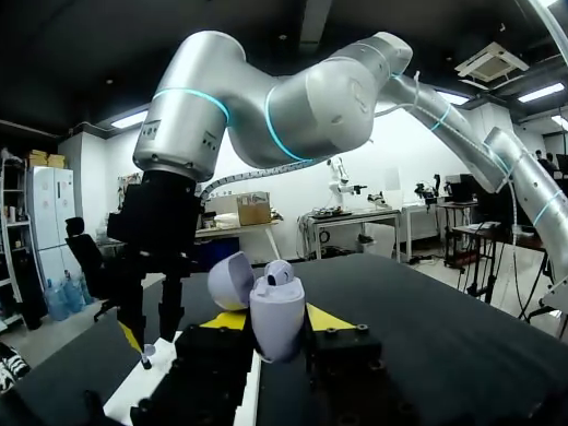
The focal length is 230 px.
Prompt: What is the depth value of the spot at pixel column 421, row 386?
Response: About 0.14 m.

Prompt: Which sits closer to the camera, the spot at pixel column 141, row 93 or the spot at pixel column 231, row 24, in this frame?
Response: The spot at pixel column 231, row 24.

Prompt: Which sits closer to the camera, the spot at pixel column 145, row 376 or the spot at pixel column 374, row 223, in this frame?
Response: The spot at pixel column 145, row 376.

